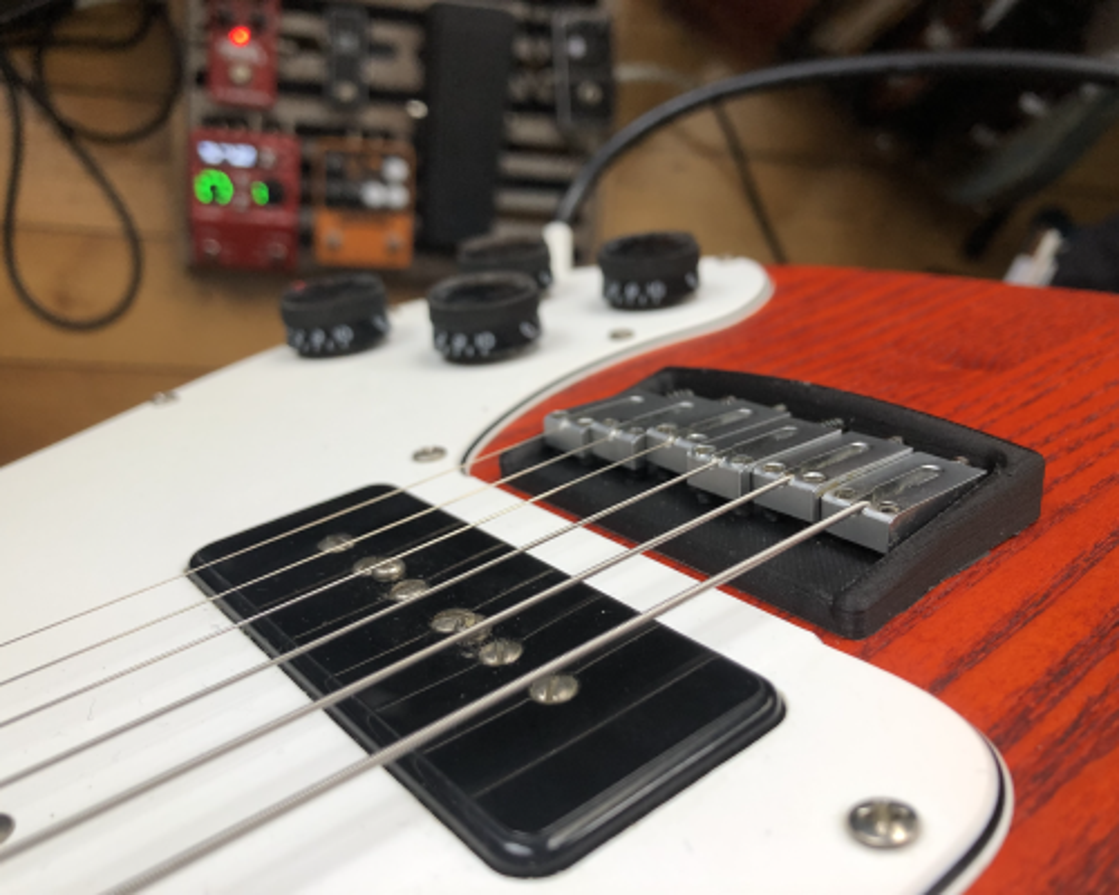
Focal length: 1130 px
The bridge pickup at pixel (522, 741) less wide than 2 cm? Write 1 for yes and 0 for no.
0
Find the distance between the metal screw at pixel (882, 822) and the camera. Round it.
12 cm.
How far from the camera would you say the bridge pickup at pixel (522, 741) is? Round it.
12 cm.
